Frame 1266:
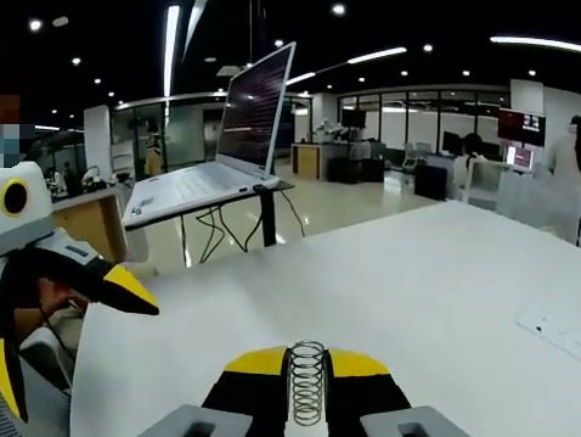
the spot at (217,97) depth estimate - 557.7 cm.
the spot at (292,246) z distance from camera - 53.6 cm.
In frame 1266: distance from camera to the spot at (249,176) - 46.3 cm.
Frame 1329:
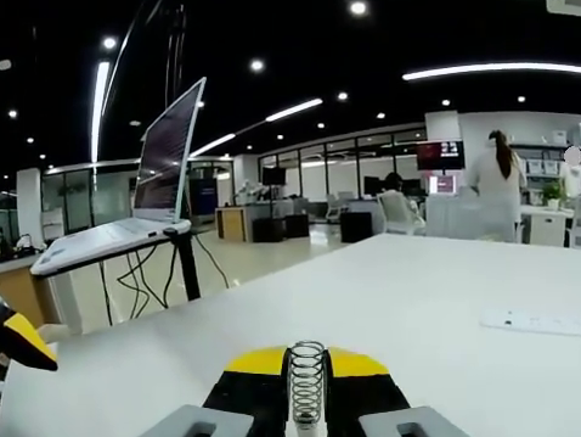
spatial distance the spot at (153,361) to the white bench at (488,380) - 37.3 cm.
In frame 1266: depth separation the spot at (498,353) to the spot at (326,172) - 495.6 cm.
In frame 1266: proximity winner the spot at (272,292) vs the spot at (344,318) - The spot at (344,318).
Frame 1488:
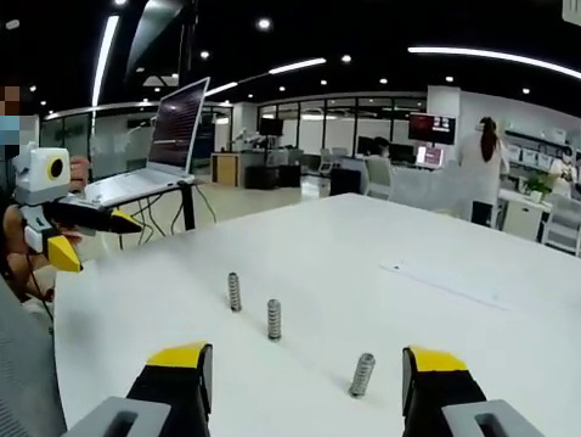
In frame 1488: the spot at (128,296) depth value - 35.1 cm.
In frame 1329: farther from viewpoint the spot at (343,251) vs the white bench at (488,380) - The spot at (343,251).
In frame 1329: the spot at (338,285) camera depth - 48.2 cm.
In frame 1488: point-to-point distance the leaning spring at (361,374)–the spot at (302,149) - 604.7 cm.
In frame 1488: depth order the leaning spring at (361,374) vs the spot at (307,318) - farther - The spot at (307,318).
